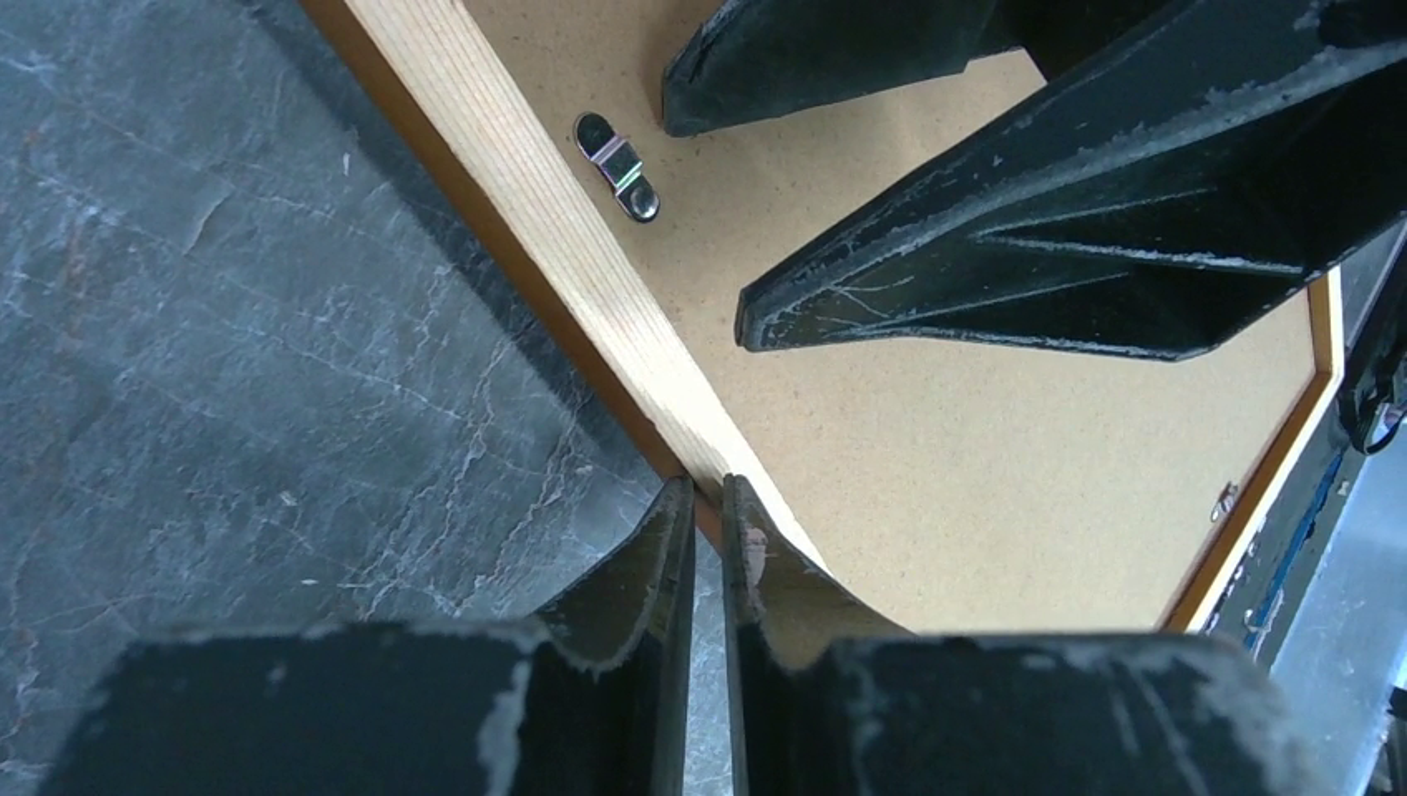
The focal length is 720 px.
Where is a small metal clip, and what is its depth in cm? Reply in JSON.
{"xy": [608, 150], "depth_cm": 13.3}
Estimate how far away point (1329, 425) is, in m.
0.45
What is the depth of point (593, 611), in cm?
7.9
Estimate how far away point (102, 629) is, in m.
0.11
